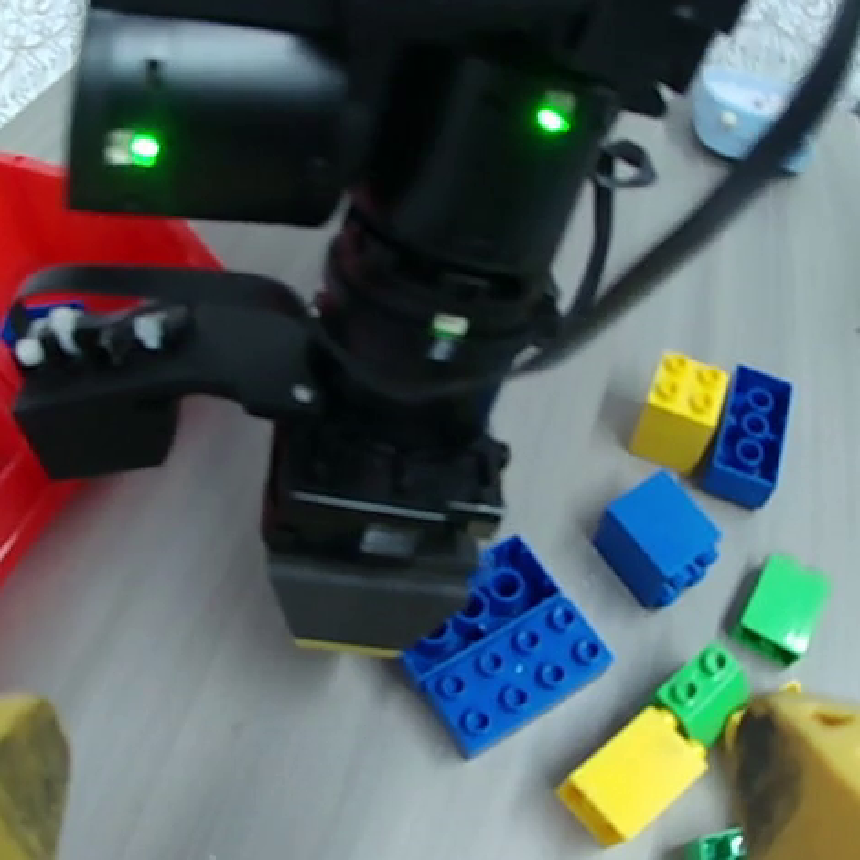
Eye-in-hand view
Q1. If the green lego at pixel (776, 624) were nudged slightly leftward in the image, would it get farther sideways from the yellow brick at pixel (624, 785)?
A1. No.

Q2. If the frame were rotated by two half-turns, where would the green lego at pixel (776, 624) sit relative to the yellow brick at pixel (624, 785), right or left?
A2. Right.

